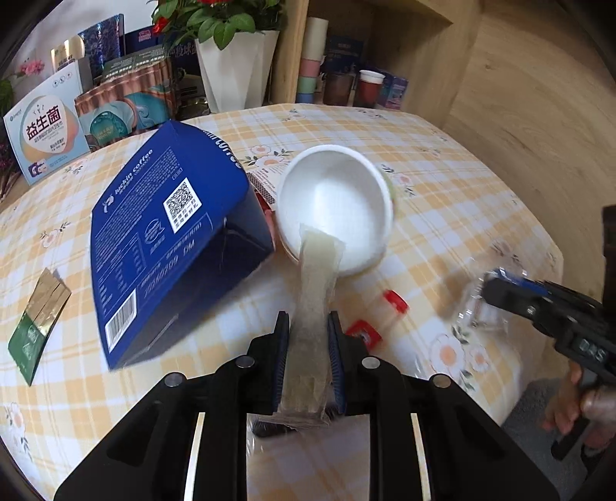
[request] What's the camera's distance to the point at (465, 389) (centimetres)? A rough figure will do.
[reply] 14 centimetres.
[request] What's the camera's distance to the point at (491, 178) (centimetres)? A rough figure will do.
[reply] 39 centimetres.
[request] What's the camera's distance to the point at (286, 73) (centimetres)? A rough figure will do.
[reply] 37 centimetres.
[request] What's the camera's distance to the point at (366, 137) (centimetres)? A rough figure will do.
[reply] 36 centimetres.
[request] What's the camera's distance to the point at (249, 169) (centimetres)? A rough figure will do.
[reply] 26 centimetres.
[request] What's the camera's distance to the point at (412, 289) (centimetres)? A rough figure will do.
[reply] 19 centimetres.
